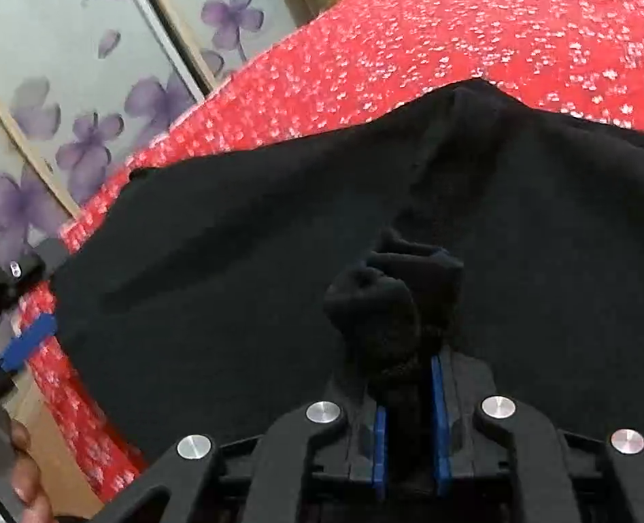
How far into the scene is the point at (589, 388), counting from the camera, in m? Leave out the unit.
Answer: 0.103
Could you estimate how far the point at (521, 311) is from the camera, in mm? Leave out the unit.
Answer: 128
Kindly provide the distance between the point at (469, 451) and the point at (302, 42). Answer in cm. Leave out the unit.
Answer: 73.0
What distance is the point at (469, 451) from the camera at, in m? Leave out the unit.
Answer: 0.068
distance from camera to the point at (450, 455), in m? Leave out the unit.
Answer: 0.068
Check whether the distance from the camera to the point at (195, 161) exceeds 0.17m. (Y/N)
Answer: Y.
